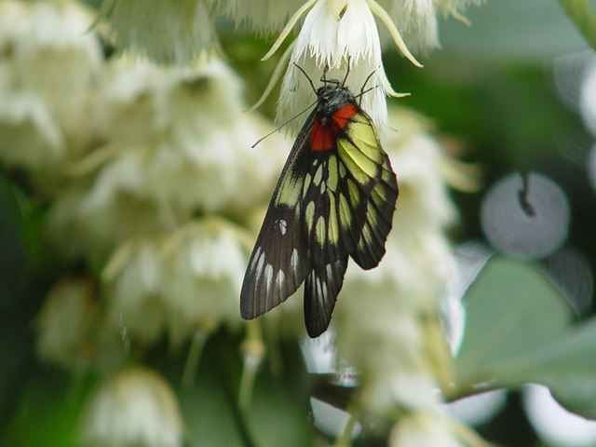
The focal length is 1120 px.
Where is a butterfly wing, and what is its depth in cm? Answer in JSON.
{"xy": [279, 239], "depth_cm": 19.0}
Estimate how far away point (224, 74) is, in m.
0.25
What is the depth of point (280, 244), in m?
0.19
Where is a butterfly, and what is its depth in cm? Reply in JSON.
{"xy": [322, 212], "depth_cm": 19.2}
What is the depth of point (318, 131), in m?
0.19
